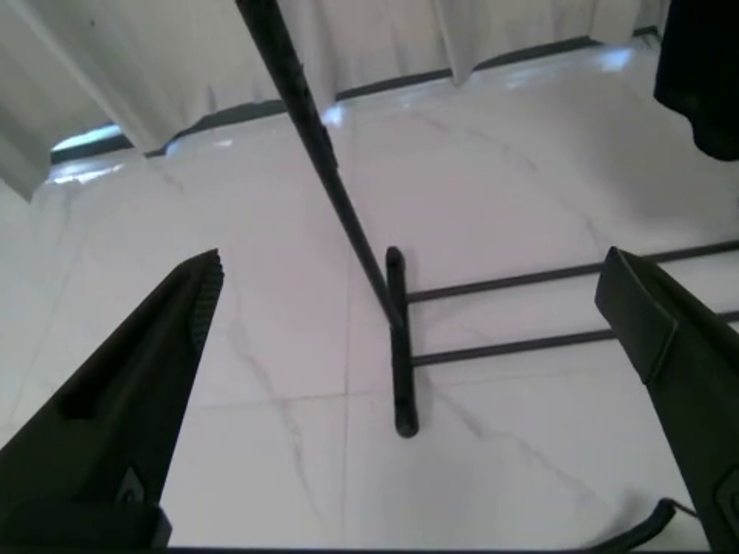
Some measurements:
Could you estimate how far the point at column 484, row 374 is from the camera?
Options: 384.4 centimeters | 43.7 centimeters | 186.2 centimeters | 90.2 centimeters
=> 90.2 centimeters
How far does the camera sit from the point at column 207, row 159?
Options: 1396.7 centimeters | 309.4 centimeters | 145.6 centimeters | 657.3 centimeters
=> 145.6 centimeters
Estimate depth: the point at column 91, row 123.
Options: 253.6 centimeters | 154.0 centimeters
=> 154.0 centimeters
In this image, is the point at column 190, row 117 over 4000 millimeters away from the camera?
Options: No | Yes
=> No
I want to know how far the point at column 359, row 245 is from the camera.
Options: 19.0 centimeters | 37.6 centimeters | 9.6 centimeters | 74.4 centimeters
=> 74.4 centimeters
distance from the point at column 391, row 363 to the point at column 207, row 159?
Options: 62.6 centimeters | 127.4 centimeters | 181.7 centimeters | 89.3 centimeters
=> 89.3 centimeters
